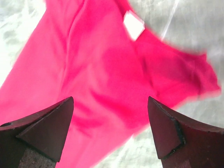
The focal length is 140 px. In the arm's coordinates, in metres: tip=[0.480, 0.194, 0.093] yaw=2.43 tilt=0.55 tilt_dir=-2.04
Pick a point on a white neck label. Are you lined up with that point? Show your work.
White neck label: at (133, 24)
Spot straight below the gripper: (117, 81)
Error right in the picture ≈ 0.021 m
Error up in the picture ≈ 0.079 m
Picture right, in the arm's axes = (cos(yaw), sin(yaw)) = (cos(2.43), sin(2.43)) = (-0.757, 0.653)
Picture up, in the arm's axes = (-sin(yaw), cos(yaw)) = (-0.653, -0.757)
Move = error right × picture right + error up × picture up = 0.021 × (-0.757, 0.653) + 0.079 × (-0.653, -0.757) = (-0.067, -0.046) m
Target = tip + move = (0.480, 0.194) + (-0.067, -0.046) = (0.413, 0.148) m
Distance to move = √((-0.067)² + (-0.046)²) = 0.081 m
Lined up (within 0.02 m)? 0.081 ≥ 0.02, so no
